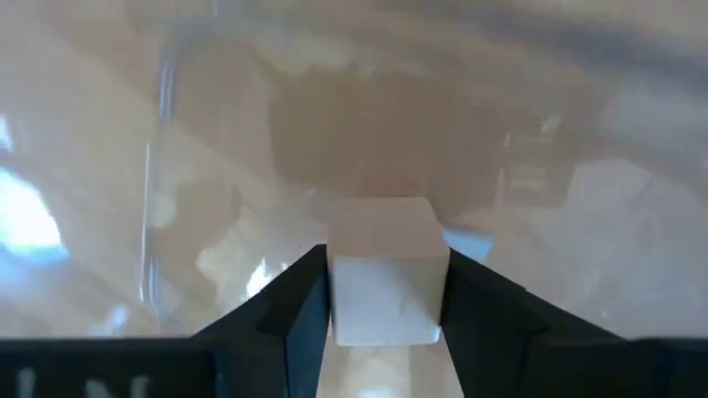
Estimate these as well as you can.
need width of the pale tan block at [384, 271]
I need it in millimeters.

28 mm.

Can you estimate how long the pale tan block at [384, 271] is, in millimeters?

42 mm.

